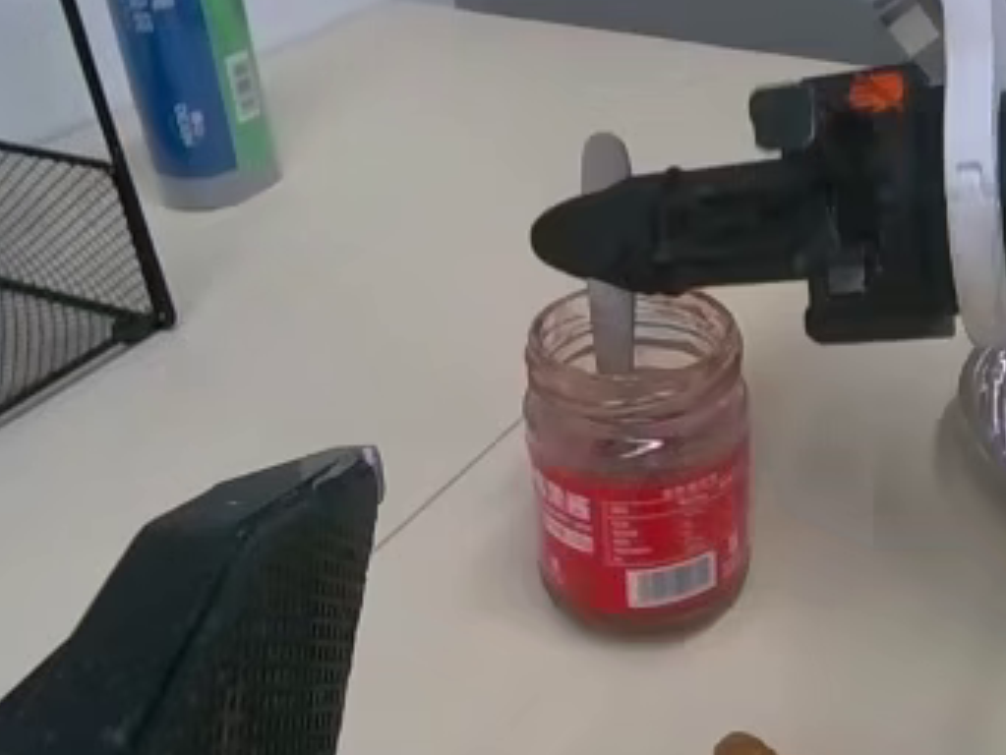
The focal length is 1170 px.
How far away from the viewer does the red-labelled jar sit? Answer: Along the camera's viewing axis, the red-labelled jar is 27.5 cm out.
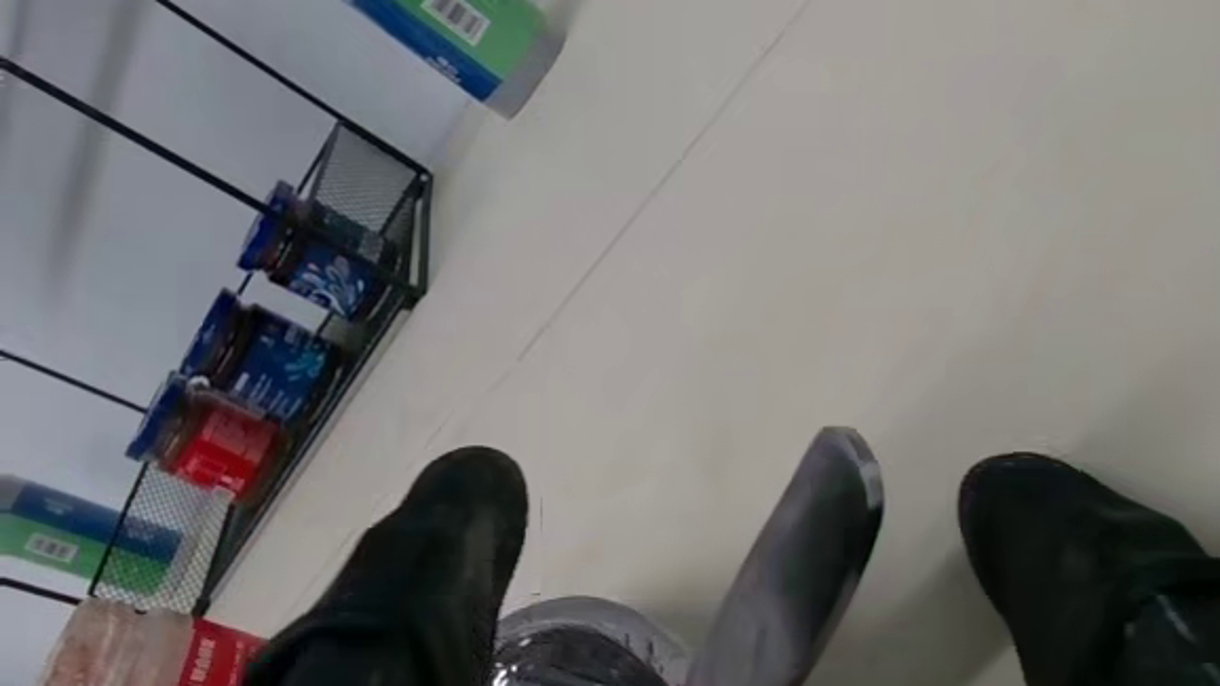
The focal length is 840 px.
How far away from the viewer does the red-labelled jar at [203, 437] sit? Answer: Along the camera's viewing axis, the red-labelled jar at [203, 437] is 51.0 cm out.
